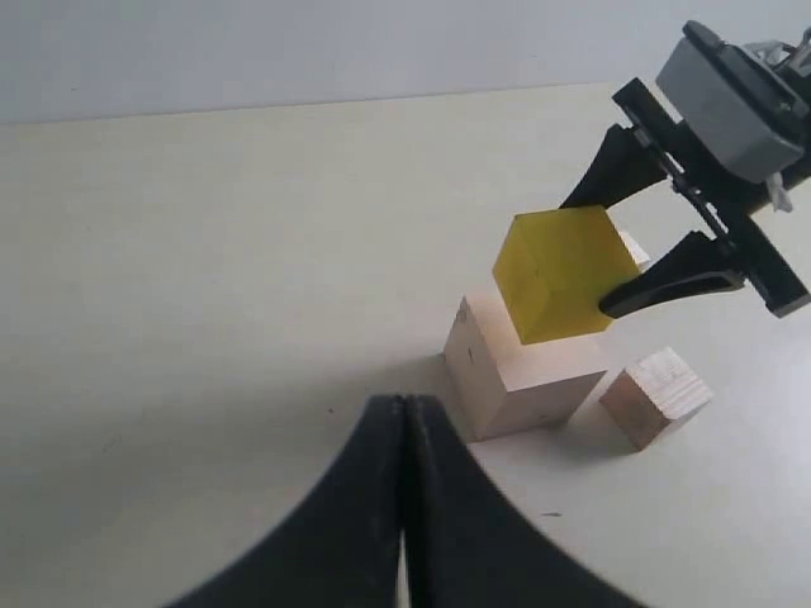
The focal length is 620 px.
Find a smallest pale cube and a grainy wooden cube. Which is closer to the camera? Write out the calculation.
Smallest pale cube: at (657, 393), depth ≈ 45.7 cm
Grainy wooden cube: at (516, 386), depth ≈ 40.6 cm
Comparison: 40.6 < 45.7
Closer to the camera: grainy wooden cube
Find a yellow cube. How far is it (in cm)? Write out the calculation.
Location: (564, 256)
Opposite edges: (498, 284), (632, 260)
Size in the image = √((632 − 498)² + (284 − 260)²) = 136 px
Real size ≈ 8.2 cm
Depth = focal length × real size ÷ size in the image = 620 × 8.2 ÷ 136 = 37.4 cm
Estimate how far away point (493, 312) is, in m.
0.442
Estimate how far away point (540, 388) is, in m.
0.414
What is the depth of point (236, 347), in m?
0.483
